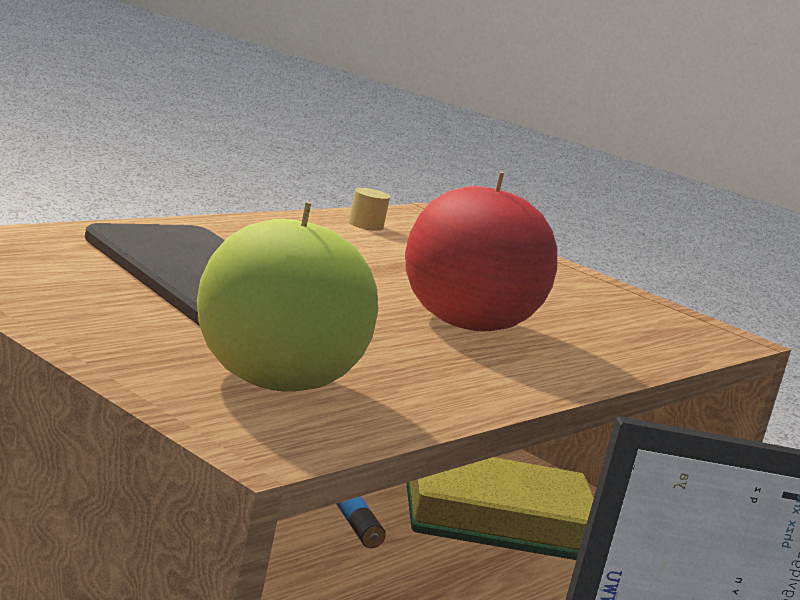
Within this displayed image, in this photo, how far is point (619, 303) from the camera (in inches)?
32.68

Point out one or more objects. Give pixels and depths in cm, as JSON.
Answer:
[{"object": "sponge", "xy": [504, 506], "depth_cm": 77.1}]

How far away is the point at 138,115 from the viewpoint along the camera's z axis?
317.5 centimetres

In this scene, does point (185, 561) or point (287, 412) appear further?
point (287, 412)

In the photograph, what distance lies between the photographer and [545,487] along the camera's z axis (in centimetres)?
80.8

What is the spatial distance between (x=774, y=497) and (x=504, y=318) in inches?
8.22

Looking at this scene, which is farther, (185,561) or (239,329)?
(239,329)

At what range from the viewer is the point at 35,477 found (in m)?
0.561

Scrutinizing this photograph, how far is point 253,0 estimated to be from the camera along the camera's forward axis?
15.901ft

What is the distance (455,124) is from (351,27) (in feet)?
2.541

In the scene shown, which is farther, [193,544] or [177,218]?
[177,218]

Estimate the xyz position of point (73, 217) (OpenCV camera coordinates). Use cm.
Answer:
(-54.3, -13.7, 224.8)

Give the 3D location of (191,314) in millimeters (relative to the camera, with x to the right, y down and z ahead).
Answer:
(-97, 7, 632)

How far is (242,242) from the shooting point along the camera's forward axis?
21.68 inches

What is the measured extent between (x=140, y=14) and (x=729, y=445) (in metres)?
4.711

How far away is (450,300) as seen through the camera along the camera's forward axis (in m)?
0.683

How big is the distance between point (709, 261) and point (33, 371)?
255.8cm

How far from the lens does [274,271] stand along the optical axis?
0.537 meters
